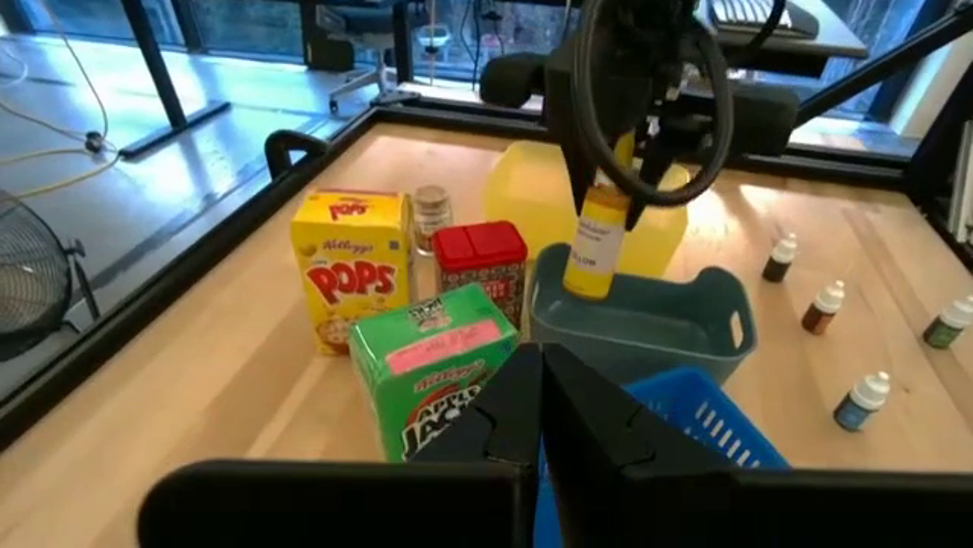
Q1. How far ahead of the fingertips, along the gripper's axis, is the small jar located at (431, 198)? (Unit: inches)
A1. 13.9 in.

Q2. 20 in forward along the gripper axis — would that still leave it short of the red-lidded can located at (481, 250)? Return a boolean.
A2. False

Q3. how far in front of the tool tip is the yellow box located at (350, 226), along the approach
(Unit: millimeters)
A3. 199 mm.

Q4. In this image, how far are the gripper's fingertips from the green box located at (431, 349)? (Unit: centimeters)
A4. 12.0 cm.

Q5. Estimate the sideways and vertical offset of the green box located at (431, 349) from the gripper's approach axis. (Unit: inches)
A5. Left 1.5 in, down 2.0 in.

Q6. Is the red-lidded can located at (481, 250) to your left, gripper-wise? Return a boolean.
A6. True

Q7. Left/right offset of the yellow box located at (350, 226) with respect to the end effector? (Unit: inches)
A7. Left 3.8 in.

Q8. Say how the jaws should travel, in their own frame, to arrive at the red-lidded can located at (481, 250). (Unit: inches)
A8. Left 0.7 in, down 1.8 in, forward 9.6 in.

